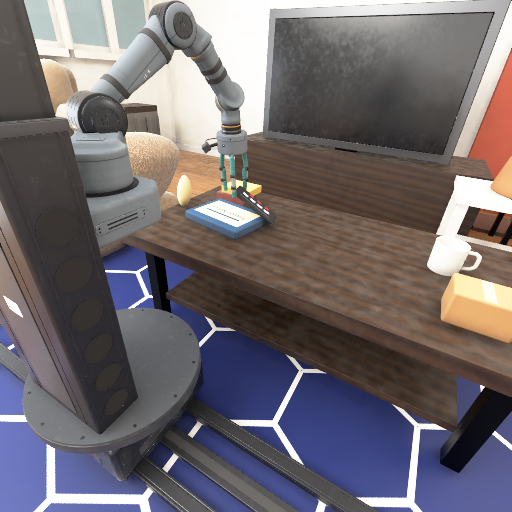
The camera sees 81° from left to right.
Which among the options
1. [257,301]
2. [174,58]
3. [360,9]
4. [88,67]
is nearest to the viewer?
[257,301]

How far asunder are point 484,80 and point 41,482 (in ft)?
11.339

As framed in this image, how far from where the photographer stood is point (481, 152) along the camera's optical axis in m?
2.456

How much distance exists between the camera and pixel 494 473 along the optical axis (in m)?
0.829

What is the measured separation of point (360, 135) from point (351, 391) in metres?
1.709

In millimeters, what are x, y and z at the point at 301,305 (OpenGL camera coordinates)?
(118, -128, -770)

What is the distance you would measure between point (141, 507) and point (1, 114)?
86.9 centimetres

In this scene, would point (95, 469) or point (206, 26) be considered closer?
point (95, 469)

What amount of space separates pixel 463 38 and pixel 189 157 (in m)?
2.923

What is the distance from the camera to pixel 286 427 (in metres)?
0.910

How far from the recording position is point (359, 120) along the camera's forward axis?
6.633ft

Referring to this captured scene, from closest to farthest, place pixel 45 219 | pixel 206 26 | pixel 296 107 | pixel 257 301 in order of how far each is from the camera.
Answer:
pixel 45 219 < pixel 257 301 < pixel 296 107 < pixel 206 26

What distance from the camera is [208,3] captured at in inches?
123.19

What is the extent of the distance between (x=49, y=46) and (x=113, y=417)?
321.6 cm

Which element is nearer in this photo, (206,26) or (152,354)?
(152,354)

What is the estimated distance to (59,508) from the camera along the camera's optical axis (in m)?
0.718

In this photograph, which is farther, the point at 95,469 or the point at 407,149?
the point at 407,149

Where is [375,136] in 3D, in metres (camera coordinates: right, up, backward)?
(0.811, 0.811, -2.016)

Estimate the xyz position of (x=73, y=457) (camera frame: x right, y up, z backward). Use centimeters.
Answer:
(-49.9, -55.2, -81.3)

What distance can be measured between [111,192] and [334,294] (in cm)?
57.3

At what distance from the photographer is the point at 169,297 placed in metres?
1.206

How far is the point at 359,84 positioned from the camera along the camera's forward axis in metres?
1.932

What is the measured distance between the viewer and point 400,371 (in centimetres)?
93.2
